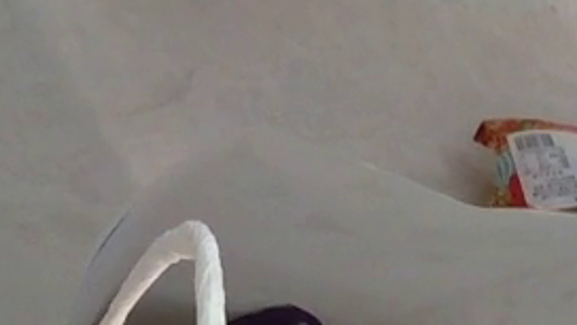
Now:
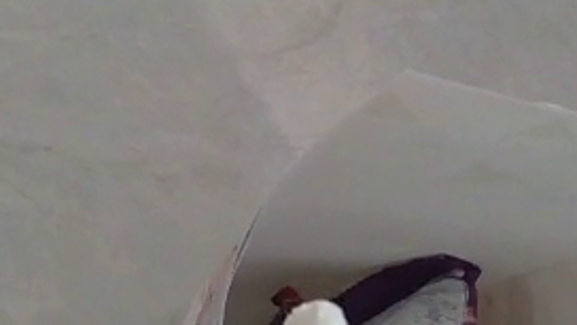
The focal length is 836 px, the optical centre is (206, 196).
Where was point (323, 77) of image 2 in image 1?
[176, 136]
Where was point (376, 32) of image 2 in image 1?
[224, 97]
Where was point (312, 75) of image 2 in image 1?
[166, 134]
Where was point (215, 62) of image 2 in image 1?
[76, 119]
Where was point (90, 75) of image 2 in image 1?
out of view
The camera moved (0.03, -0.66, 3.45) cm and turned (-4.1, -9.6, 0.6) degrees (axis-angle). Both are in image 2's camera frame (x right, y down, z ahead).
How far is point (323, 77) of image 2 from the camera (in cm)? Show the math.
Match in image 1: (176, 136)
Lens distortion: small
With the camera's turn undone = (176, 136) rotated by (4.1, 9.6, -0.6) degrees = (316, 74)
Parallax in x = 316 - 323 = -7 px, too small to triangulate
Depth by eye ≈ 45.0 cm
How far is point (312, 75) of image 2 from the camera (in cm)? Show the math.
Match in image 1: (166, 134)
Lens distortion: small
With the camera's turn undone = (166, 134) rotated by (4.1, 9.6, -0.6) degrees = (306, 72)
Parallax in x = 306 - 312 = -6 px, too small to triangulate
Depth by eye ≈ 44.9 cm
